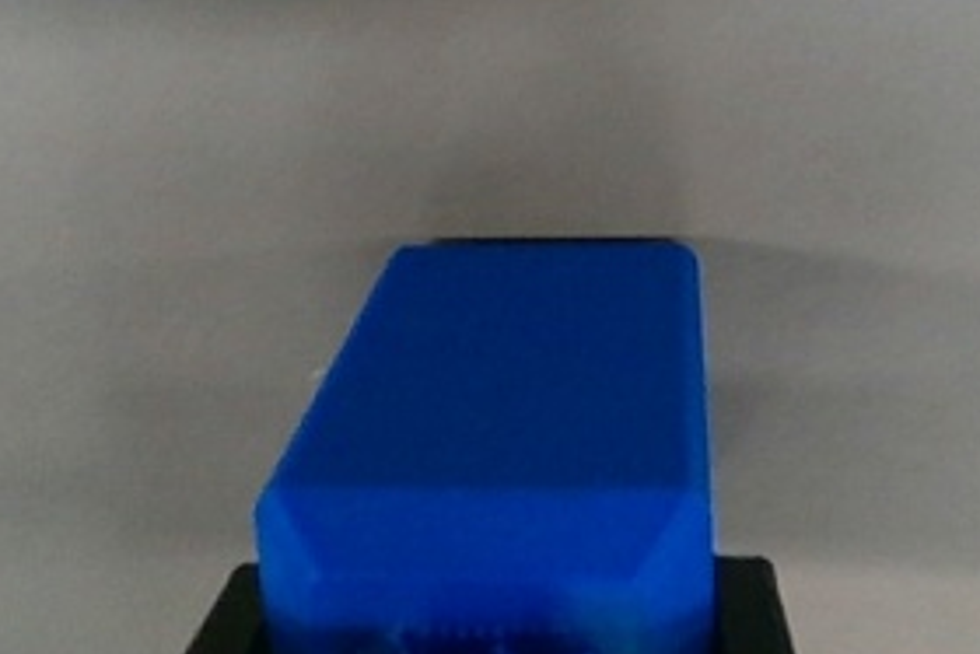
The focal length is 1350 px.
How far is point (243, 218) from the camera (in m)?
0.205
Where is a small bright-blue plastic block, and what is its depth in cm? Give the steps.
Location: (484, 515)
Edge pixels: (264, 578), (712, 578)
Apparent size = 712 - 264 = 448 px
Physical size ≈ 4.3 cm
Depth = focal length × physical size / apparent size = 1350 × 4.3 / 448 = 13.0 cm
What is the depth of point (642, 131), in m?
0.198
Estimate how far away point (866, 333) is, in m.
0.204
